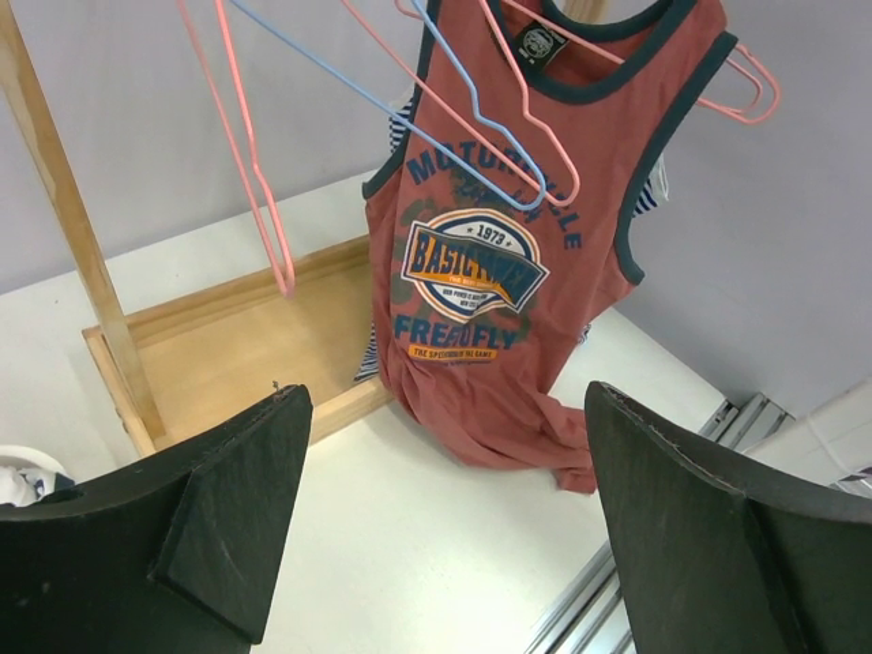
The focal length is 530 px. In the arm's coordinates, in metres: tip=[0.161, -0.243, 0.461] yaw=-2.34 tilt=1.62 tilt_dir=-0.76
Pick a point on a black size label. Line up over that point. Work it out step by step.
Black size label: at (540, 44)
Going straight down, the gripper lands: below the image
Gap right in the image ≈ 0.088 m
Gap up in the image ≈ 0.411 m
Image right, in the arm's axes = (cos(yaw), sin(yaw)) = (cos(-2.34), sin(-2.34)) = (-0.696, -0.718)
Image up, in the arm's axes = (-sin(yaw), cos(yaw)) = (0.718, -0.696)
Move = gap right × image right + gap up × image up = 0.088 × (-0.696, -0.718) + 0.411 × (0.718, -0.696) = (0.234, -0.349) m
Target = tip + move = (0.161, -0.243) + (0.234, -0.349) = (0.395, -0.592) m
Length of the move = √(0.234² + (-0.349)²) = 0.420 m
Lined up before the move (within 0.02 m)? 0.420 ≥ 0.02, so no
